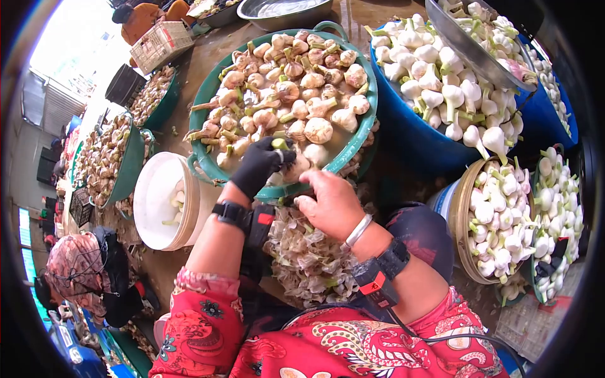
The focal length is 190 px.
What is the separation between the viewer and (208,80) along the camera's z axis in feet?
1.72

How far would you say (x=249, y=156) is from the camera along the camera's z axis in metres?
0.32

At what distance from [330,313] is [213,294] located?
0.739 ft

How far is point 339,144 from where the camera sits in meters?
0.44

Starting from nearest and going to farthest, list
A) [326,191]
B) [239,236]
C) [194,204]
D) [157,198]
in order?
[326,191]
[239,236]
[194,204]
[157,198]

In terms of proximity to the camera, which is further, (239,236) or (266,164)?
(266,164)

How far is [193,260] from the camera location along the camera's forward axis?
0.22 metres

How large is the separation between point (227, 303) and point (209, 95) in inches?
23.47

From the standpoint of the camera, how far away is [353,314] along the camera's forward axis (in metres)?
0.29

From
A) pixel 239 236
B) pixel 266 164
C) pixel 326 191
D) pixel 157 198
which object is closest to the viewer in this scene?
pixel 326 191

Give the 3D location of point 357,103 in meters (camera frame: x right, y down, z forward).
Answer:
(0.123, -0.173, 0.385)

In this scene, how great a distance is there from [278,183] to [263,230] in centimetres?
16.6

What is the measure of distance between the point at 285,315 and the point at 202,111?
0.62 m

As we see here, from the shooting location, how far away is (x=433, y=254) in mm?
221

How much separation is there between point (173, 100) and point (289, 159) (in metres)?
1.15

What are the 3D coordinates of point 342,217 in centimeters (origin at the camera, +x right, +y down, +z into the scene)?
(5.0, 4.4, 23.3)

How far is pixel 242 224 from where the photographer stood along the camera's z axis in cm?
29.5

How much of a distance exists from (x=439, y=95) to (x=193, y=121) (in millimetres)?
660

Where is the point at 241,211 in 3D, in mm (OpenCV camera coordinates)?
(-92, 46, 286)

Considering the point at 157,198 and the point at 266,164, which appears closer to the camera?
the point at 266,164

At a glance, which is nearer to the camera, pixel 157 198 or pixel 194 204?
pixel 194 204

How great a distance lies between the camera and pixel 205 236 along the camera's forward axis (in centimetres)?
24.9

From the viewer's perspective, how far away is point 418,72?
1.150 feet
